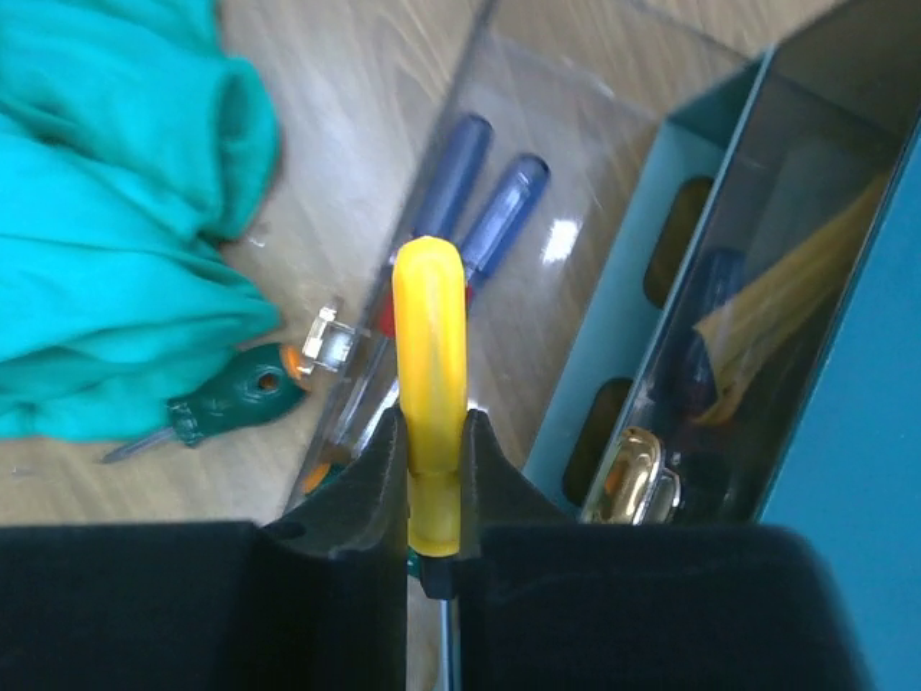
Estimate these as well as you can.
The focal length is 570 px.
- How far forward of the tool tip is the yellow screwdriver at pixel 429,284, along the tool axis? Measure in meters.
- In the pointing direction, the distance still to close between the jaws and the yellow screwdriver at pixel 429,284 is 0.009 m.
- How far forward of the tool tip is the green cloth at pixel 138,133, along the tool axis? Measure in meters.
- In the pointing direction, the distance still to close between the jaws and the green cloth at pixel 138,133 is 0.130 m.
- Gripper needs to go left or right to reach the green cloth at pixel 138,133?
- In this image, the green cloth at pixel 138,133 sits on the gripper's left.
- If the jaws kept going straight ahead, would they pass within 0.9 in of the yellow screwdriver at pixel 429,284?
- no
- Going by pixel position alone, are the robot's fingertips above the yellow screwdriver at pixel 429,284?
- No.
